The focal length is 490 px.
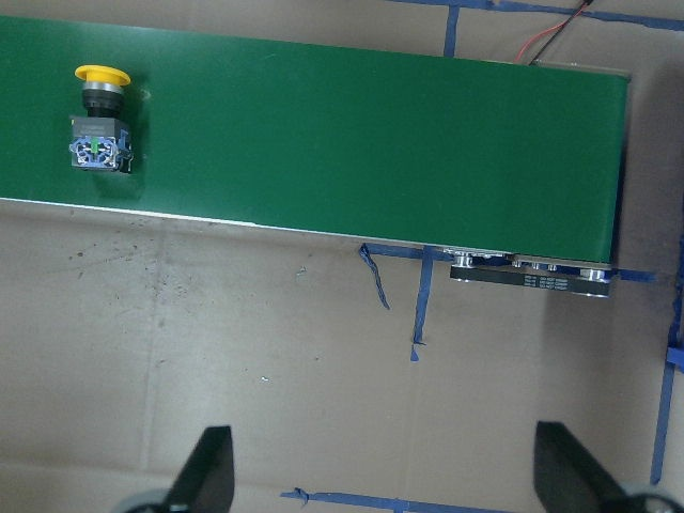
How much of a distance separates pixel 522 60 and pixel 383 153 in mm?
183

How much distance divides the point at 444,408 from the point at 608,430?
6.21 inches

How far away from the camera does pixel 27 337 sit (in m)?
0.48

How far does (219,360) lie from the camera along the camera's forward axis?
1.556 feet

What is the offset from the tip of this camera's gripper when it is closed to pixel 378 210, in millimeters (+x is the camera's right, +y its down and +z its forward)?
(14, -95, 237)

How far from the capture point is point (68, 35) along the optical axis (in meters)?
0.40

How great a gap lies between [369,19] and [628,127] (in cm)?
26.6

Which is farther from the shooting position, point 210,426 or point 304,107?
point 210,426

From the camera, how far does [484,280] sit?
1.368 feet

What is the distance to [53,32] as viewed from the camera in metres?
0.40

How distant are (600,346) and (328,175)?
0.998 feet

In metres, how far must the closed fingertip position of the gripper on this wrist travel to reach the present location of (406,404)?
0.33

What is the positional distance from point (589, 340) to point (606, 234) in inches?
4.86

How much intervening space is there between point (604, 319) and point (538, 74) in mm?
236

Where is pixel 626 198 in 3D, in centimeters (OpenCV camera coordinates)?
(26.3, -5.2, 46.5)

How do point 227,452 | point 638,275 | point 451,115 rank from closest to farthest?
point 227,452 < point 451,115 < point 638,275

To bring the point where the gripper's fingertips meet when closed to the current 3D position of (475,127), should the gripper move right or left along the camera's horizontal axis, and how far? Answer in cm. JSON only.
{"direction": "right", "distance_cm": 9.1}

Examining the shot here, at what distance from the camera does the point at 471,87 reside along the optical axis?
0.40 metres

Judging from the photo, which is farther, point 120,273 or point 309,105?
point 120,273

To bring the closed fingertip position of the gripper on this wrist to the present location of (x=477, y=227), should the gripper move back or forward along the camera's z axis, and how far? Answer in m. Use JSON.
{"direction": "forward", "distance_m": 0.235}

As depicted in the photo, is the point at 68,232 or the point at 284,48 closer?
the point at 284,48

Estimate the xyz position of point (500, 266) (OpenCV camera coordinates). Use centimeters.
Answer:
(12.6, 1.1, 40.9)

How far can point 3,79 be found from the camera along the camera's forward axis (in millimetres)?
406

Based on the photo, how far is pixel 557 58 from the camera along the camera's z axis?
1.526ft

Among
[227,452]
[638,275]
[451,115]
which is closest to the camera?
[227,452]

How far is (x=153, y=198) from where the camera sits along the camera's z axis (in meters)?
0.40

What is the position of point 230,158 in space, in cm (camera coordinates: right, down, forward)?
(-9.6, -7.7, 40.0)
